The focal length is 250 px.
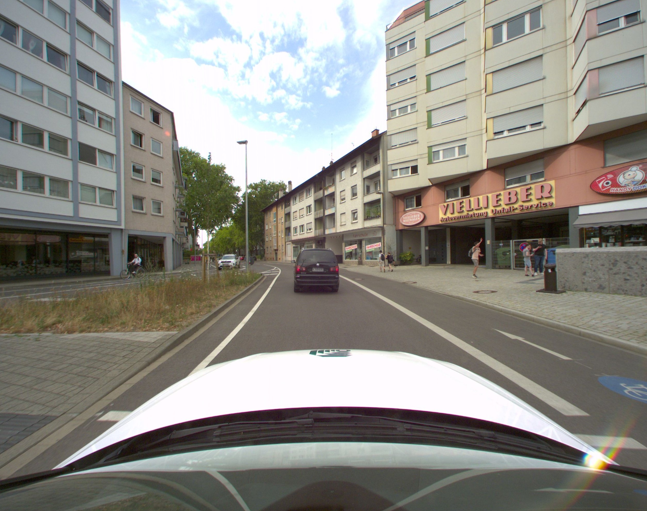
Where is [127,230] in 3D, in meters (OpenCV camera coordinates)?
(-16.21, -2.08, 20.98)

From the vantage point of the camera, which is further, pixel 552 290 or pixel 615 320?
pixel 552 290

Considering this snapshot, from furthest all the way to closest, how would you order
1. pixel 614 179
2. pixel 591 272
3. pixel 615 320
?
pixel 614 179 > pixel 591 272 > pixel 615 320

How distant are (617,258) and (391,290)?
678 cm

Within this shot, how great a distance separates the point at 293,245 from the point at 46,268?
32.2 metres

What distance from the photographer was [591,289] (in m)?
7.81

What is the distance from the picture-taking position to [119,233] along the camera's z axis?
20343 mm

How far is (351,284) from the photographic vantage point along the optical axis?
1217 cm

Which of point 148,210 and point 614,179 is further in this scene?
point 148,210

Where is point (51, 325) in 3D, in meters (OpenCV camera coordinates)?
(-5.30, 1.34, 4.96)

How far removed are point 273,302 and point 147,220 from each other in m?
21.3

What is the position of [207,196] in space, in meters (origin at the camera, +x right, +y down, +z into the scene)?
(-5.10, -2.54, 11.10)

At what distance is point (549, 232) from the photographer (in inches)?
829

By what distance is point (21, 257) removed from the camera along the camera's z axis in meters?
18.6

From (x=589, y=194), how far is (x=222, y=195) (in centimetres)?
1816

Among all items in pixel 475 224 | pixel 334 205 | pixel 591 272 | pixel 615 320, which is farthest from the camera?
pixel 334 205

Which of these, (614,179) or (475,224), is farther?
(475,224)

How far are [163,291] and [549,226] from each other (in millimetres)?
27722

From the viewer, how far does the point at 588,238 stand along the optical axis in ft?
45.4

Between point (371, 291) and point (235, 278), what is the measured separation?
18.8ft

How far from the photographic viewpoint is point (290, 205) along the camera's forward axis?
4800cm

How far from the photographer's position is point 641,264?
22.7ft

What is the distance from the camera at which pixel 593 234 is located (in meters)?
12.9
